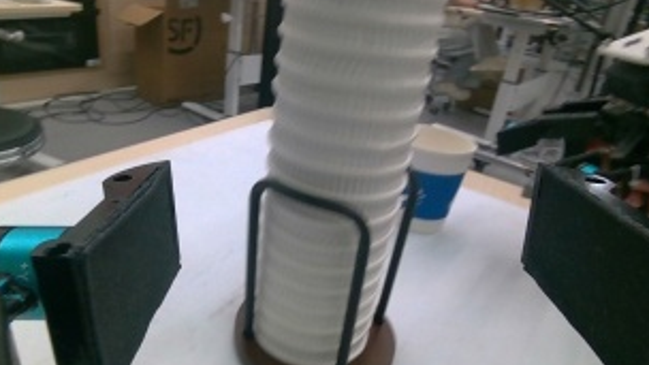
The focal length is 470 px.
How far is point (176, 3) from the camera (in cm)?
242.3
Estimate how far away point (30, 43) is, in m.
2.366
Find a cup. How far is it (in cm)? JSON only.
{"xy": [449, 159], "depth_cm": 42.3}
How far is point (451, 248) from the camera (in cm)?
44.6
